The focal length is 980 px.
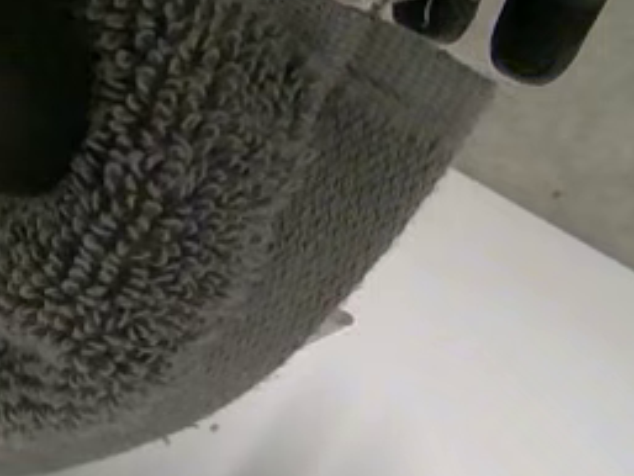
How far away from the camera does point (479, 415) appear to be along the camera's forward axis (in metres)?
0.47

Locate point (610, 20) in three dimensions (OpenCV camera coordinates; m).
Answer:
(0.175, -0.131, 0.634)

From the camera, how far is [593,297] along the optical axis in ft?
2.00

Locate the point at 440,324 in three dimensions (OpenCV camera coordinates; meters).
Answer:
(0.061, 0.045, 0.513)

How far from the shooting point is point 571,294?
0.60 meters

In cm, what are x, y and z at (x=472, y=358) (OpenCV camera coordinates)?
(7.6, 6.1, 50.3)

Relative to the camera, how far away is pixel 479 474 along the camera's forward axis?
438 millimetres

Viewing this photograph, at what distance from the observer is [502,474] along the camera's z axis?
0.45 m

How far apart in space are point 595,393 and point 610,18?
0.24 m

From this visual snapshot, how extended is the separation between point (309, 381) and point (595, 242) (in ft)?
1.00

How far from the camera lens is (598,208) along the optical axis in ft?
2.19

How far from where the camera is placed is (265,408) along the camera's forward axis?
407 millimetres

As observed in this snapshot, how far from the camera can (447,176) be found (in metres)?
0.65

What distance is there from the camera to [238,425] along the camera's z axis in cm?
39.3
